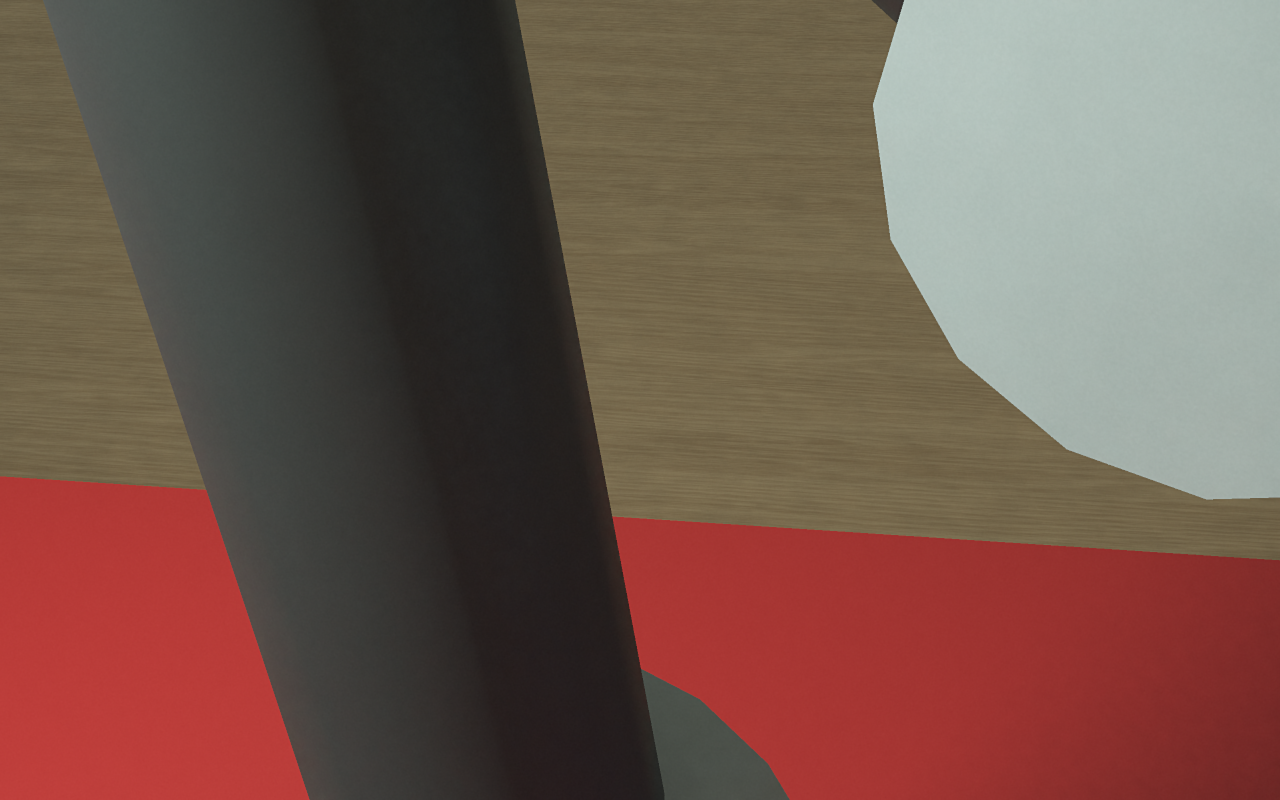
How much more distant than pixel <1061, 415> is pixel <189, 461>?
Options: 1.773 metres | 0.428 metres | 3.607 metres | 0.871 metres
1.773 metres
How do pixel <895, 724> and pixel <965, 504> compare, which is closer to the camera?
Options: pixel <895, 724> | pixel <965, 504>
pixel <895, 724>
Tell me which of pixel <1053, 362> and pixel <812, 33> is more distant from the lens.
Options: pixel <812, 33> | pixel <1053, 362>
pixel <812, 33>
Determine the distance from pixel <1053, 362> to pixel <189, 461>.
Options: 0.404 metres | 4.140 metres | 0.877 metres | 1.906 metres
1.906 metres
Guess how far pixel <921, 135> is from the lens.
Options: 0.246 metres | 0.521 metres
0.246 metres
